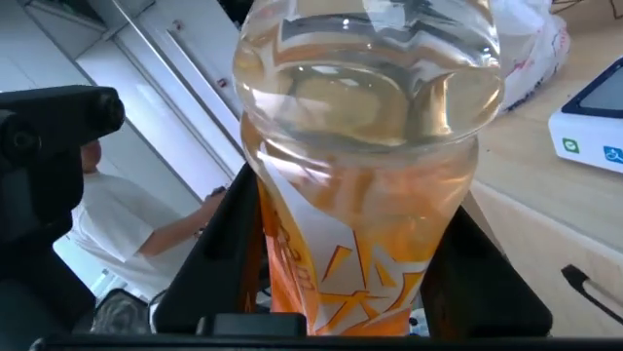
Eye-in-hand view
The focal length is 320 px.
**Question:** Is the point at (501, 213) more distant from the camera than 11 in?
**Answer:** Yes.

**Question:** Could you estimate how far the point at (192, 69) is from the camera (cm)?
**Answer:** Approx. 314.1 cm.

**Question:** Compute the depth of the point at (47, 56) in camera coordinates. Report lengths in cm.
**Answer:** Approx. 201.2 cm.

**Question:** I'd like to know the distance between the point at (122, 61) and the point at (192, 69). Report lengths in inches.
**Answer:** Approx. 25.4 in.

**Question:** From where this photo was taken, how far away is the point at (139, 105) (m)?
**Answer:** Approx. 2.986 m.

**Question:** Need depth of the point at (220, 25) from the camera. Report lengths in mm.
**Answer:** Approx. 3001 mm.

